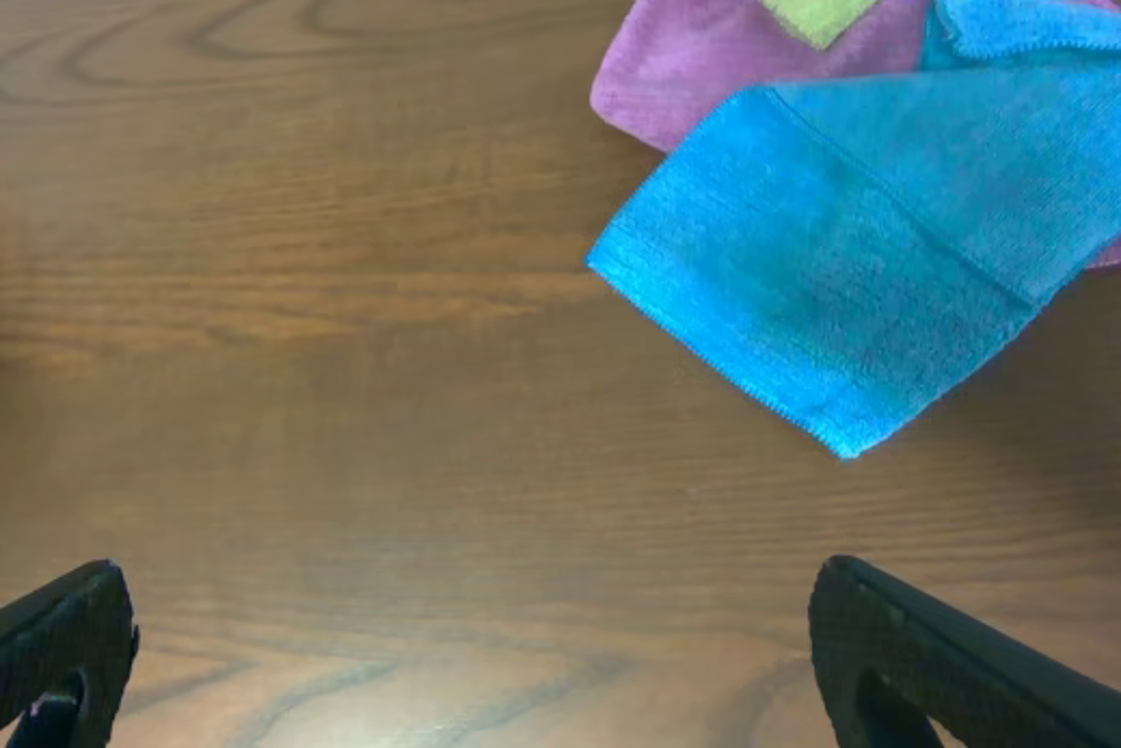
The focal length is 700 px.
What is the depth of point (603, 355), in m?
0.373
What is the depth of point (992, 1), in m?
0.339
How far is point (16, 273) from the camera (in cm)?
48.5
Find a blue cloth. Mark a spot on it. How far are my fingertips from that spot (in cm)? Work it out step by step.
Where the fingertips would meet: pixel (458, 613), depth ≈ 9.5 cm
Blue cloth: pixel (862, 225), depth ≈ 34.1 cm
Forward = object depth - fingertip depth = 34.1 - 9.5 = 24.6 cm
Right of the fingertips ≈ 19.7 cm
Down from the fingertips ≈ -9.8 cm
Straight-line distance = √(forward² + right² + down²) = √(24.6² + 19.7² + (-9.8)²) = 33.0 cm
